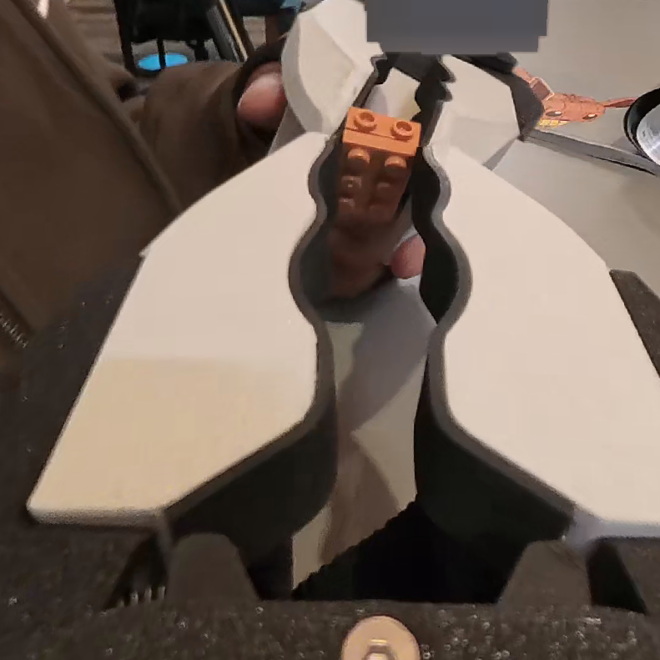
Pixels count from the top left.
Q1. How much distance separates the camera from pixel <73, 496>?
A1. I'd say 7.1 centimeters.

Q2. How much distance separates the camera from pixel <184, 479>?
A2. I'd say 7.2 centimeters.

Q3. How much distance separates the camera from pixel <214, 516>?
A3. I'd say 7.1 centimeters.

Q4. How much distance separates the camera from pixel <578, 99>?
A4. I'd say 44.4 centimeters.

Q5. How much distance separates the camera from pixel <413, 244>?
A5. I'd say 24.2 centimeters.

